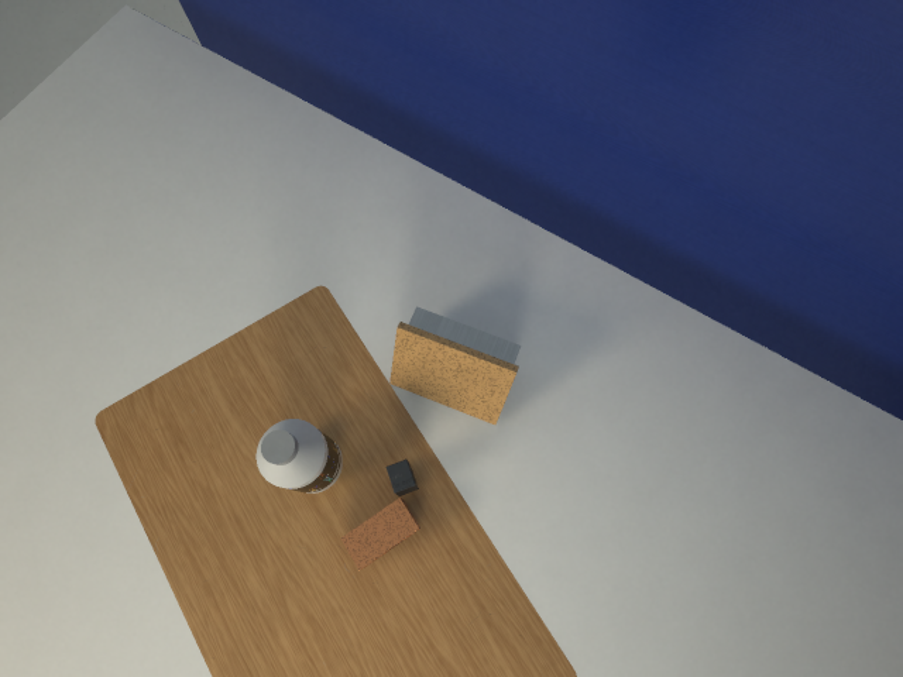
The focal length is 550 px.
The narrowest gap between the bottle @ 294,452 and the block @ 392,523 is 5.6 cm.
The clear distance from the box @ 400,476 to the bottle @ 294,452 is 5.6 cm.
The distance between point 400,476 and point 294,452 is 11.5 cm.
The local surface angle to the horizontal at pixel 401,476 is 1 degree.
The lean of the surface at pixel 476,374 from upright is 25 degrees.
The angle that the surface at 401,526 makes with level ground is 1 degree.
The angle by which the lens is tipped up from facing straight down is 19 degrees.
